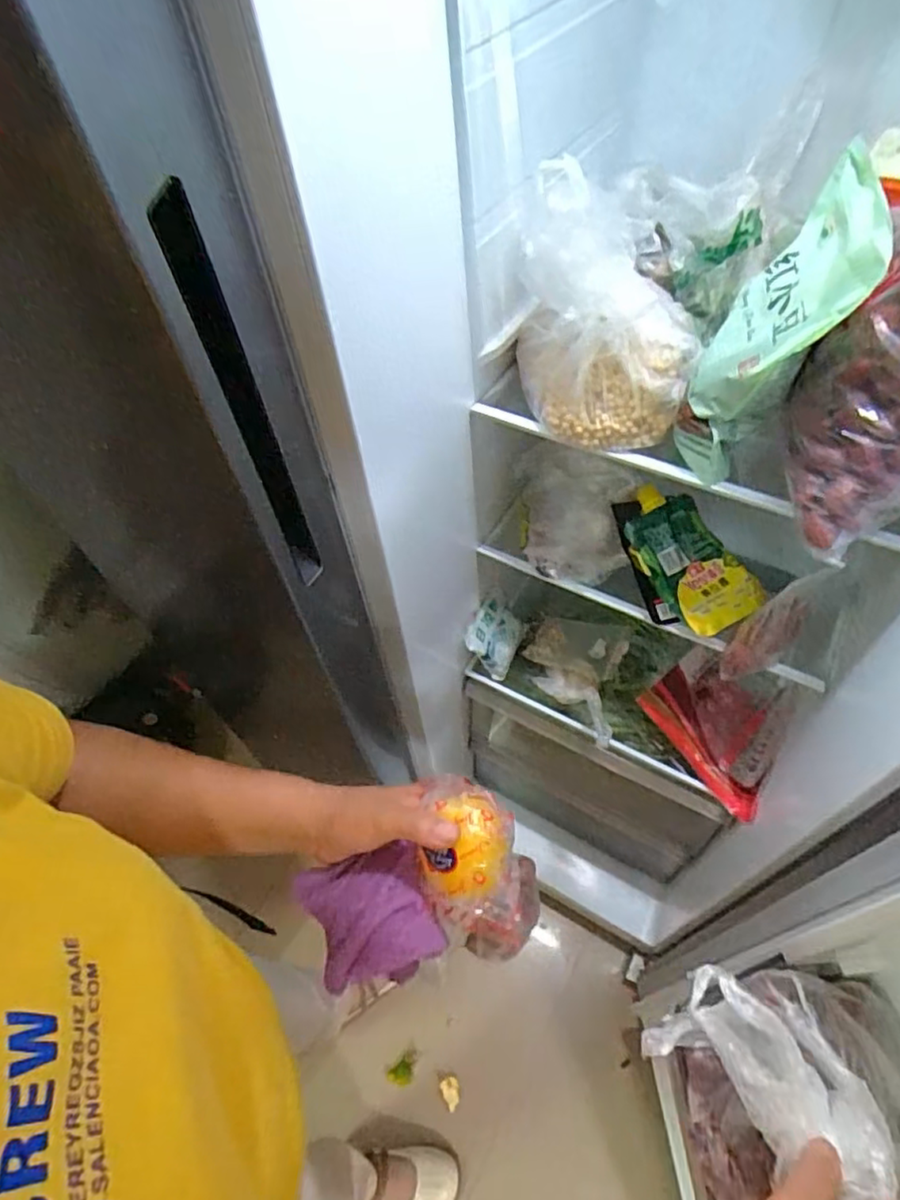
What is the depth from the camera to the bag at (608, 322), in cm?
53.4
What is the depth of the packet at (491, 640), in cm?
91.7
